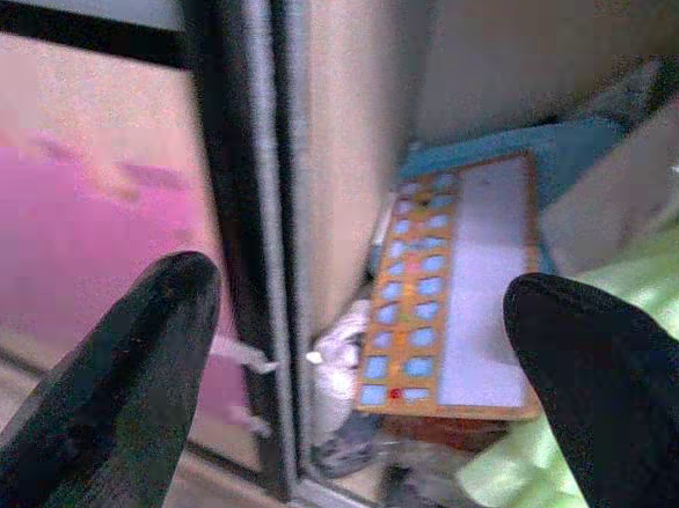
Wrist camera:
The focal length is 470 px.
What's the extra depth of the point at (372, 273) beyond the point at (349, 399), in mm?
119 millimetres
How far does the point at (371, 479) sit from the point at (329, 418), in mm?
174 millimetres
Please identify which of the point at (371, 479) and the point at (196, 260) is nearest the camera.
the point at (196, 260)
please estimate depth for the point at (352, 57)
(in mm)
418 millimetres
